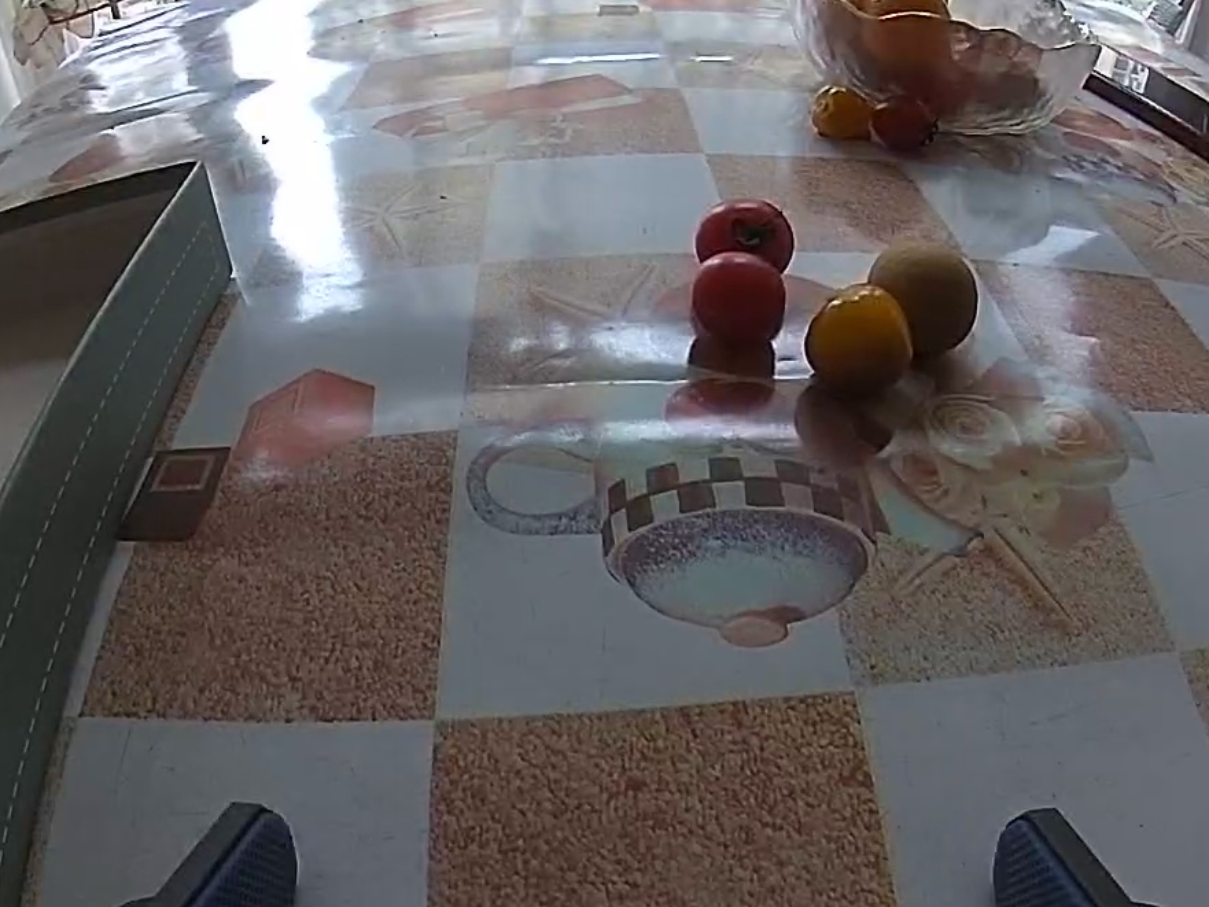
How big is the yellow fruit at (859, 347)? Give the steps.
Physical size ≈ 2.1 cm
Endpoints: (834, 296), (880, 388)
Apparent size = sqrt((880 - 834)^2 + (388 - 296)^2) = 103 px
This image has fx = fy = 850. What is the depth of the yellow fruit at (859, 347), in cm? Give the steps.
Depth = focal length * physical size / apparent size = 850 * 2.1 / 103 = 17.3 cm
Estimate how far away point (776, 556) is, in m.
0.148
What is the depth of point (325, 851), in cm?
11.3
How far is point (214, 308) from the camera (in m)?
0.194
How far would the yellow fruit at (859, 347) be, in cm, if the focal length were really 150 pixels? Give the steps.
Depth = focal length * physical size / apparent size = 150 * 2.1 / 103 = 3.1 cm
